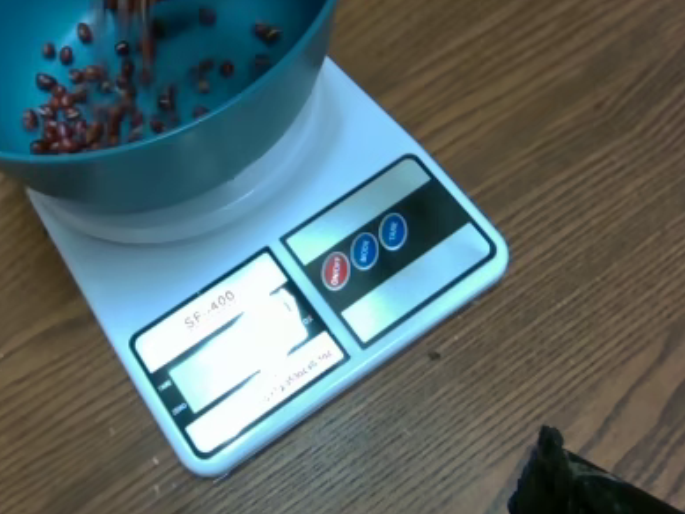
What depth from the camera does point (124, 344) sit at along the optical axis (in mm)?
215

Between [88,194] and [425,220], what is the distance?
0.431 ft

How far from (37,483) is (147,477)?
0.150 feet

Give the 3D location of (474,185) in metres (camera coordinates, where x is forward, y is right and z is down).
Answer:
(0.269, 0.058, -0.032)

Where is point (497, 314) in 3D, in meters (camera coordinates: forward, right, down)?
(0.243, 0.061, 0.023)

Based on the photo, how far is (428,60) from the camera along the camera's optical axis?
0.30m

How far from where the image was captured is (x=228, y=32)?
26.2 centimetres

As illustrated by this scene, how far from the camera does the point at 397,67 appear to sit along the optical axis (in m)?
0.30

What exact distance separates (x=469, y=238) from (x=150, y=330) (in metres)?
0.13

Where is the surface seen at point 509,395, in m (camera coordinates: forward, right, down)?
(0.229, 0.063, 0.053)

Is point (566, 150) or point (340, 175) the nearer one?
point (340, 175)

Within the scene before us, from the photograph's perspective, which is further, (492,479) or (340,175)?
(340,175)

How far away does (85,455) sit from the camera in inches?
8.53

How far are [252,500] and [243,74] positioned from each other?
0.585ft

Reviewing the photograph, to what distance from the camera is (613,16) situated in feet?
1.02

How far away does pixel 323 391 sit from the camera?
0.21m

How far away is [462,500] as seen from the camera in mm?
212

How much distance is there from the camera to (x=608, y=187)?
0.879 feet

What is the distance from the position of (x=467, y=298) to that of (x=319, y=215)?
0.220 feet

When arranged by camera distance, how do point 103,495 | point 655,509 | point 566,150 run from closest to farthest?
point 655,509
point 103,495
point 566,150

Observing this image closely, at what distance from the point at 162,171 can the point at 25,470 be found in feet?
0.46

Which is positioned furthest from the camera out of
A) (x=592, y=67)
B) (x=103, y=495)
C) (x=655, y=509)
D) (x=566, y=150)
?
(x=592, y=67)

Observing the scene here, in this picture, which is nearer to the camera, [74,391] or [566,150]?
[74,391]
